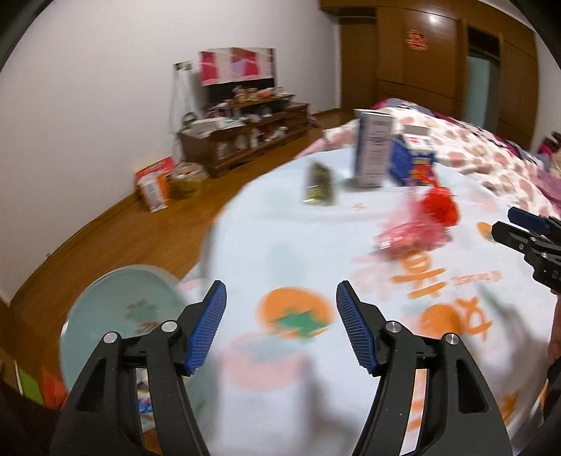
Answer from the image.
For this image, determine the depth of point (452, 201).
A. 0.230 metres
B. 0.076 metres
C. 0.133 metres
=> A.
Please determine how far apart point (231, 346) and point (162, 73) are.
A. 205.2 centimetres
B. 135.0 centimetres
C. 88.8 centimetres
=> A.
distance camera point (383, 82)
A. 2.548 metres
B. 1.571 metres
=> A.
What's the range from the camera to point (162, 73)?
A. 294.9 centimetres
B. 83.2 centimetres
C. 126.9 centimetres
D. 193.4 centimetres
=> C.
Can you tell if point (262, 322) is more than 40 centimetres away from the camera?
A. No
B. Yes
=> A.
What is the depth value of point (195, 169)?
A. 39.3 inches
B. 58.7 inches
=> B.
